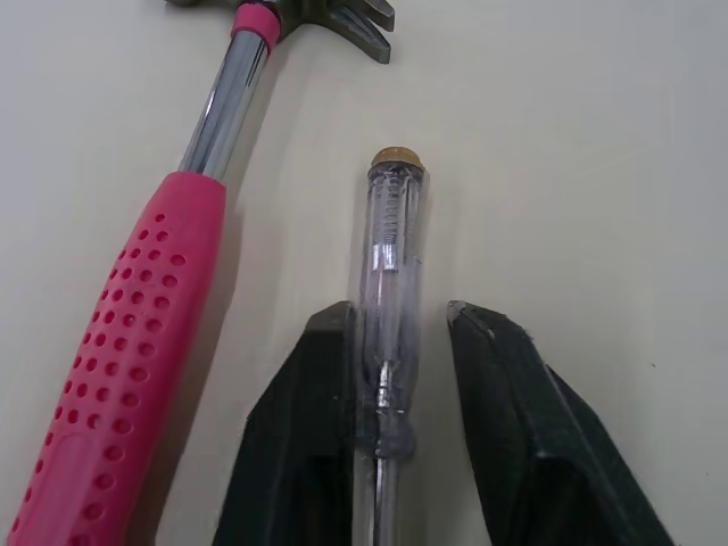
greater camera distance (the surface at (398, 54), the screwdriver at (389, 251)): surface at (398, 54)
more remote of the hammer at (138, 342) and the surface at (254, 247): surface at (254, 247)
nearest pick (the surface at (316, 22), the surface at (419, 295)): surface at (419, 295)
